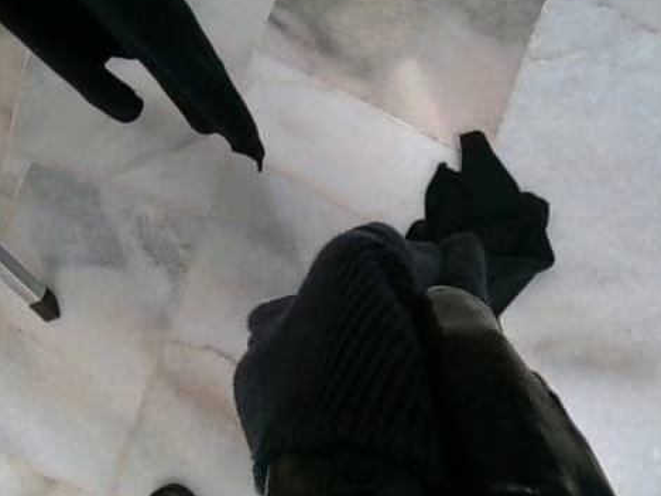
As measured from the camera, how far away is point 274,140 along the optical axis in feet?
2.245

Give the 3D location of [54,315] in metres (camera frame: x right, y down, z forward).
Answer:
(-0.338, 0.083, 0.684)

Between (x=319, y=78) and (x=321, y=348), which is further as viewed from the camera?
(x=319, y=78)

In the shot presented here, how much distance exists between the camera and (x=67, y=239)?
0.701m

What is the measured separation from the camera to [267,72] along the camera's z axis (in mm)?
699

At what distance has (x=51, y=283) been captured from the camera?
69.5cm

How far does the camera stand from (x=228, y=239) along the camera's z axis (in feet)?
2.210

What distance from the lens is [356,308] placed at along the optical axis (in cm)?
6.5

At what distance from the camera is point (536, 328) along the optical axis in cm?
62.5

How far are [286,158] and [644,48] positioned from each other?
0.419 m

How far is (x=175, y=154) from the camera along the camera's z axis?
69.7 centimetres

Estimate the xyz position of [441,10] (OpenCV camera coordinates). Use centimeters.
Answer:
(13.0, -27.9, 68.1)

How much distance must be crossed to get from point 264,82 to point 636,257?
46.7 centimetres

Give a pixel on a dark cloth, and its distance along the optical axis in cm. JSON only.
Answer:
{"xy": [485, 215], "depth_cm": 63.6}

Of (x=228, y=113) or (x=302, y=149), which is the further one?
(x=302, y=149)

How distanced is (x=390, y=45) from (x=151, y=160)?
0.320m

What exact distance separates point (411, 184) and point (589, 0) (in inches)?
11.36
